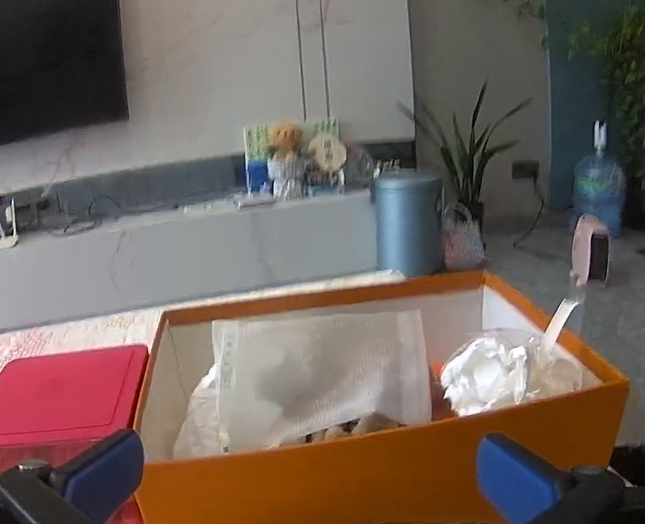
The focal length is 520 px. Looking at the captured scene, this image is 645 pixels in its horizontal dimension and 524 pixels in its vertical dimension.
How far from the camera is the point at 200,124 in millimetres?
2042

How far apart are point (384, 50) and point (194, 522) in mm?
2203

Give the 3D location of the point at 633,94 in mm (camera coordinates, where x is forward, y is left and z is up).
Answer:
(2285, -1612, 914)

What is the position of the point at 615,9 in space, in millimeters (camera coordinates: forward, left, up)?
(2318, -1603, 1442)

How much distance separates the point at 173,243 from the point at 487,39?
1703 millimetres

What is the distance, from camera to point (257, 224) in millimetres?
1953

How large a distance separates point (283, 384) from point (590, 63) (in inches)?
108.43

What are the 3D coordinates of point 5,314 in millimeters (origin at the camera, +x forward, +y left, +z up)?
(1767, 1239, -177)

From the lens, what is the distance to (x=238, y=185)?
2.160m

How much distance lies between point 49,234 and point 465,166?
1733mm

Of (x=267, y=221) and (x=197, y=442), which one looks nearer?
(x=197, y=442)

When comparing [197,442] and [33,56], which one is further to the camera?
[33,56]

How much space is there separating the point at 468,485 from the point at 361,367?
109 millimetres

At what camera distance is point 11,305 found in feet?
5.793

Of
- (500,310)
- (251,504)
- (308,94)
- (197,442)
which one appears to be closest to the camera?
(251,504)

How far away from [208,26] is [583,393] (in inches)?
80.82

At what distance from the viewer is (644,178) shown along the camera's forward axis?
2.395 metres

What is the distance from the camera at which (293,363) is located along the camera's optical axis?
1.112 ft

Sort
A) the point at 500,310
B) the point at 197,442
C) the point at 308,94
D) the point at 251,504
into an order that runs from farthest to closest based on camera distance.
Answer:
the point at 308,94 > the point at 500,310 > the point at 197,442 > the point at 251,504

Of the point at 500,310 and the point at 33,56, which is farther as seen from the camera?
the point at 33,56

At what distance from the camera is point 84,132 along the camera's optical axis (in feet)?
6.296

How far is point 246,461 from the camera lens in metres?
0.239

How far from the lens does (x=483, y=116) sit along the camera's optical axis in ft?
7.716
